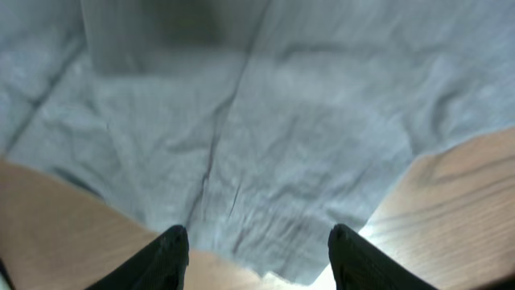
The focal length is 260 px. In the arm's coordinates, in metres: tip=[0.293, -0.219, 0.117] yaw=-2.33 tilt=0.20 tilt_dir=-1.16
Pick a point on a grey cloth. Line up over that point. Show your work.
Grey cloth: at (247, 134)
Where the gripper would land: (247, 150)
Offset right in the image ~ 0.001 m
Offset up in the image ~ 0.013 m
Image right, in the arm's axes = (cos(yaw), sin(yaw)) = (cos(-2.33), sin(-2.33)) = (-0.688, -0.725)
Image up, in the arm's axes = (-sin(yaw), cos(yaw)) = (0.725, -0.688)
Move = offset right * image right + offset up * image up = 0.001 * (-0.688, -0.725) + 0.013 * (0.725, -0.688) = (0.009, -0.010) m
Goal = tip + move = (0.293, -0.219) + (0.009, -0.010) = (0.302, -0.229) m
Length of the move = sqrt(0.009**2 + (-0.010)**2) = 0.013 m
Lined up already (within 0.02 m)? 0.013 < 0.02, so yes
